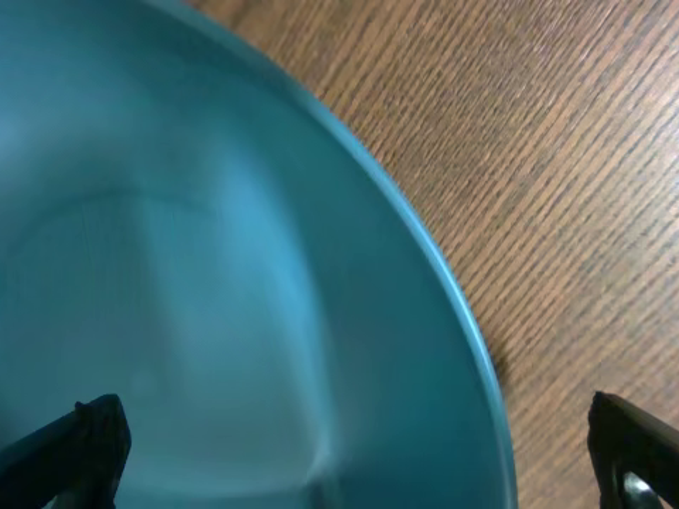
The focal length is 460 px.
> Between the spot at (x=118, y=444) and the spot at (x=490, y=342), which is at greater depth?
The spot at (x=490, y=342)
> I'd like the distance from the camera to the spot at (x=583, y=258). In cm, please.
10.9 centimeters
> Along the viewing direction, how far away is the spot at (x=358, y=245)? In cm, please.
12.0 centimeters
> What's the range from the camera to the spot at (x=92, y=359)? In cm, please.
14.7 centimeters
